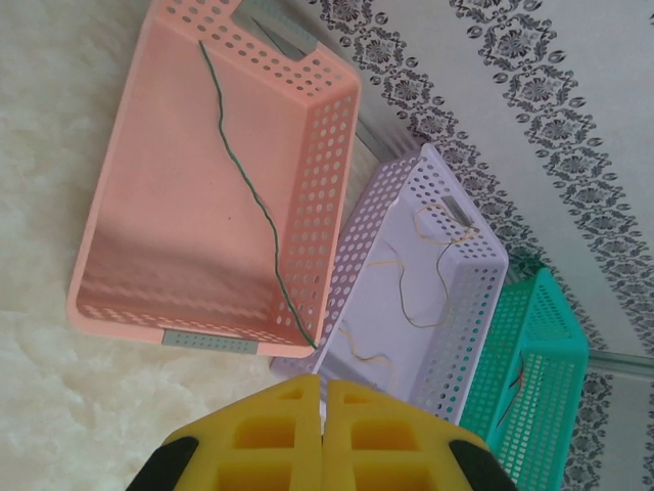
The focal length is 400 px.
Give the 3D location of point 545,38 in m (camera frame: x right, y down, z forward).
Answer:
(0.212, -0.198, 0.374)

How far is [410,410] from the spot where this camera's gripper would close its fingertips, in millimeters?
26

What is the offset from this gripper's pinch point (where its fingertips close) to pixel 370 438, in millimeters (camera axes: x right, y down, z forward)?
(8, 0, -20)

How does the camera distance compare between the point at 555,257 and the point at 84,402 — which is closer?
the point at 84,402

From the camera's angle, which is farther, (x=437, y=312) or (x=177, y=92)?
(x=437, y=312)

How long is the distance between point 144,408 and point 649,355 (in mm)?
921

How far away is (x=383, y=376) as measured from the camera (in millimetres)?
544

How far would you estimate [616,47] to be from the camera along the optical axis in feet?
1.17

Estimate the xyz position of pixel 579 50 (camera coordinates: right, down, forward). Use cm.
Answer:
(24.2, -18.5, 37.1)

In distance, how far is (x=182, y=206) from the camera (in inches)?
14.90

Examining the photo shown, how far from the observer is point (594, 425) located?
32.19 inches

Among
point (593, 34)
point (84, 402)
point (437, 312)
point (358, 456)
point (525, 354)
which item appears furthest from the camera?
point (525, 354)

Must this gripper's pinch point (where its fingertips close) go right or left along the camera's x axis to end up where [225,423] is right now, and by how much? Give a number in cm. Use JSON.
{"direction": "left", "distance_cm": 1.7}

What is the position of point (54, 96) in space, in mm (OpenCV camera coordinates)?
(-214, -122, 320)

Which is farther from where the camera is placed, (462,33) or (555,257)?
(555,257)

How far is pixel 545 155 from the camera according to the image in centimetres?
49.0

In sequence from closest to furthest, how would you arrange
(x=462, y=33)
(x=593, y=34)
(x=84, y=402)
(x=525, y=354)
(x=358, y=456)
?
(x=358, y=456) < (x=84, y=402) < (x=593, y=34) < (x=462, y=33) < (x=525, y=354)

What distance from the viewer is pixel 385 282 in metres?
0.55

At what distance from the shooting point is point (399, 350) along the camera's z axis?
56.5 cm

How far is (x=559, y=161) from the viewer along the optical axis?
0.49m

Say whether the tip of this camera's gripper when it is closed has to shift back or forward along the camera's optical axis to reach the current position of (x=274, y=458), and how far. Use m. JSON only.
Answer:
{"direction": "back", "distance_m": 0.034}

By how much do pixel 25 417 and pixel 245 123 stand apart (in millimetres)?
322

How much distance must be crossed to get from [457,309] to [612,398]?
497 millimetres

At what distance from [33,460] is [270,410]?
33.6 centimetres

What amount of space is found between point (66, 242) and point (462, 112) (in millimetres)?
441

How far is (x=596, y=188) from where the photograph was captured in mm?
499

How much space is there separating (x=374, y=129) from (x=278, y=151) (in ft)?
0.55
